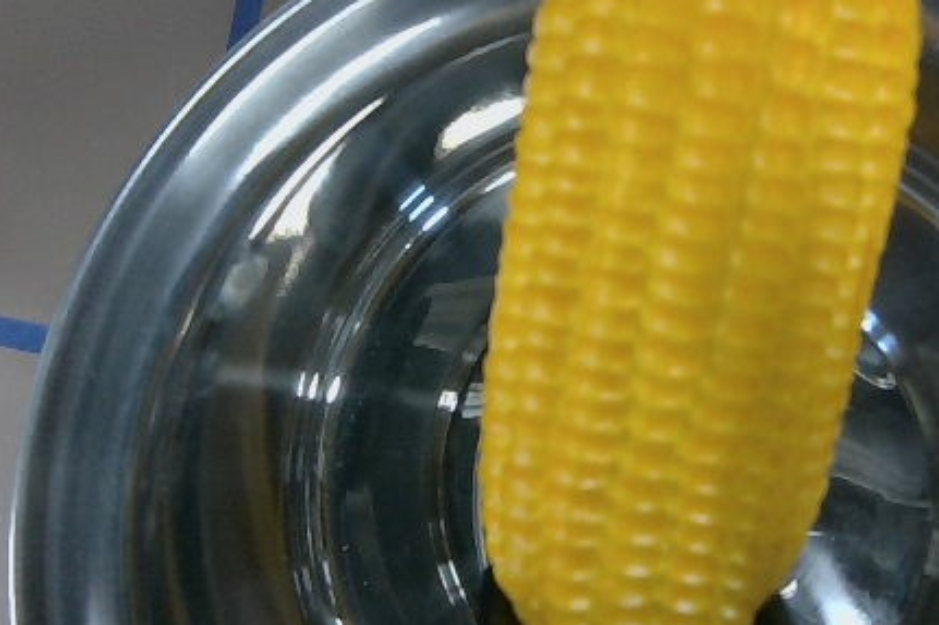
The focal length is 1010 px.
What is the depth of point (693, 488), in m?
0.13
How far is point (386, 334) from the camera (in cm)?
26.2
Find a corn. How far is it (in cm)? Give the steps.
Position in the image: (724, 53)
Opposite edges: (495, 306), (853, 358)
Size in pixels = √((853 − 495)² + (358 − 306)²) = 362 px
Real size ≈ 4.6 cm
Depth = focal length × real size / size in pixels = 1010 × 4.6 / 362 = 12.8 cm
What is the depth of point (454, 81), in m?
0.21
